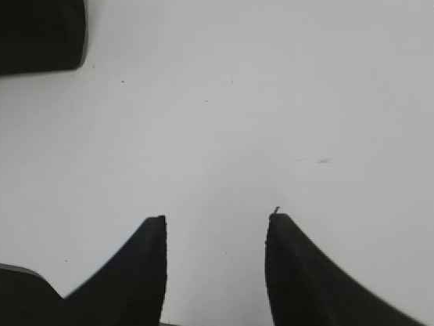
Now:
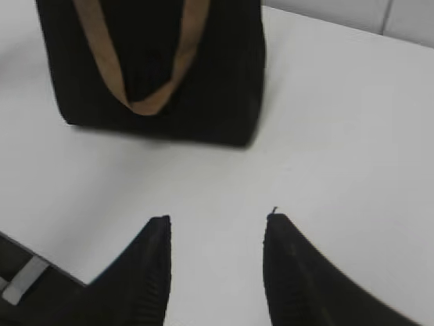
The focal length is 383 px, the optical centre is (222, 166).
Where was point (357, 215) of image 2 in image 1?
[225, 113]
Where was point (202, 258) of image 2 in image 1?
[78, 184]
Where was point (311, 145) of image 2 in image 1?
[174, 56]
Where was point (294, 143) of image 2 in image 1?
[156, 56]
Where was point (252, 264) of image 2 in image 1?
[131, 178]
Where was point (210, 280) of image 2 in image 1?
[90, 202]
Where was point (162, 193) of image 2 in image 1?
[19, 128]
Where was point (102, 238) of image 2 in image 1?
out of view
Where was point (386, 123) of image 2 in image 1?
[241, 26]
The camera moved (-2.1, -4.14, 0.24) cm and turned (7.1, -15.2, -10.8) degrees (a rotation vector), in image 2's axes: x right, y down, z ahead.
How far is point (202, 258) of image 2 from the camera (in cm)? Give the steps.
Same point in image 1: (78, 184)
Lens distortion: small
With the camera's turn undone = (78, 184) rotated by (-7.1, 15.2, 10.8) degrees = (179, 213)
Parallax in y = 213 − 258 = -45 px
Pixels from centre = 213 − 166 = 47 px
Depth = (focal length × move down − pixels from centre × move ahead) / parallax = (383 × (-4.14) − 47 × 0.24) / (-45) = (-1585.62 − 11.28) / (-45) = -1596.9 / (-45) = 35.5 cm
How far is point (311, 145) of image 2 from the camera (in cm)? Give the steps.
Same point in image 1: (174, 56)
Lens distortion: small
With the camera's turn undone = (174, 56) rotated by (-7.1, 15.2, 10.8) degrees = (292, 108)
Parallax in y = 108 − 145 = -37 px
Pixels from centre = 108 − 166 = -58 px
Depth = (focal length × move down − pixels from centre × move ahead) / parallax = (383 × (-4.14) − (-58) × 0.24) / (-37) = (-1585.62 − (-13.92)) / (-37) = -1571.7 / (-37) = 42.5 cm
